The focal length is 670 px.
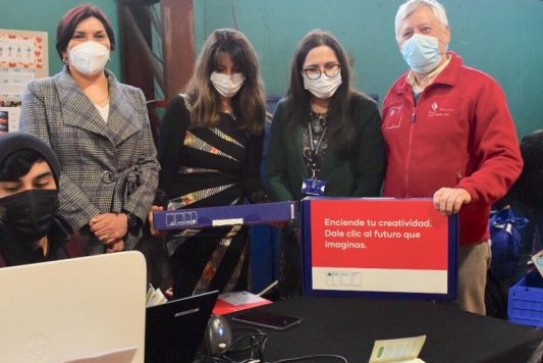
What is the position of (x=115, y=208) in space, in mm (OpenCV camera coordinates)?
(-517, 90, 2248)

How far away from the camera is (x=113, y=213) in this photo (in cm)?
223

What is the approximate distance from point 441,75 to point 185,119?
3.01ft

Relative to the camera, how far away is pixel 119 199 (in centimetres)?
226

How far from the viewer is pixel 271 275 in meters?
3.77

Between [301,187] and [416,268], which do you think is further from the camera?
[301,187]

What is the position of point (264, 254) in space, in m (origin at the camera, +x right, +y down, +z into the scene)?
(-0.04, 0.42, 3.84)

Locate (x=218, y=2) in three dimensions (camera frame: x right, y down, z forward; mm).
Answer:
(-312, -1060, 4026)

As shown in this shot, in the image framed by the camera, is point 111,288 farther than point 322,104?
No

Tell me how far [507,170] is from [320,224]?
64cm

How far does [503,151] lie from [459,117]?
7.5 inches

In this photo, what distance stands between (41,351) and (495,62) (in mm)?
5505

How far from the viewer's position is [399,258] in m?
2.02

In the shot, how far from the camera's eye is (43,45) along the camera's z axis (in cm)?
348

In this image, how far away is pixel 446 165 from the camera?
2.28 m

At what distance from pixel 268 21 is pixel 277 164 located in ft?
6.42

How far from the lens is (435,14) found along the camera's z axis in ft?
7.73

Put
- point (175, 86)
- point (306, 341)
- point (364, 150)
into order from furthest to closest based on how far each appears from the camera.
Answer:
point (175, 86) → point (364, 150) → point (306, 341)

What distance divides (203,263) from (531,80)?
475cm

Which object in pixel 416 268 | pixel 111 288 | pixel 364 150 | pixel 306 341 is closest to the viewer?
pixel 111 288

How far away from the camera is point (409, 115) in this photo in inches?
93.8

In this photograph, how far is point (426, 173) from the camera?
2301mm

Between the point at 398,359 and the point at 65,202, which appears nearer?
the point at 398,359
